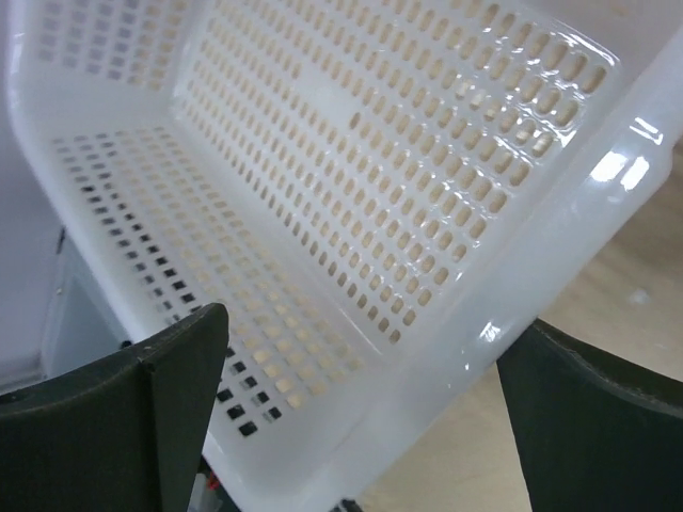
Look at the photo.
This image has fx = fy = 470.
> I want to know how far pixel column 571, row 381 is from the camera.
9.0cm
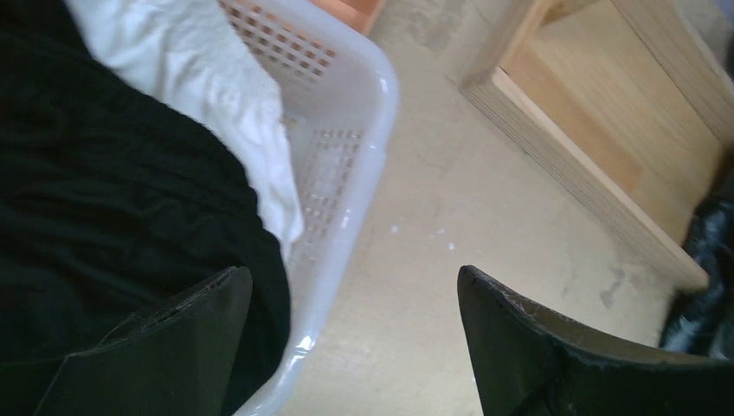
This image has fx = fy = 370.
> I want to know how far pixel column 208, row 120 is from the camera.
22.3cm
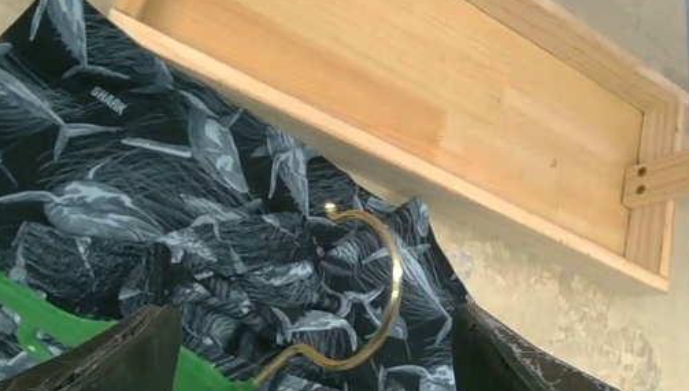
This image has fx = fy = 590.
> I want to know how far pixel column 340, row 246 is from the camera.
47.9cm
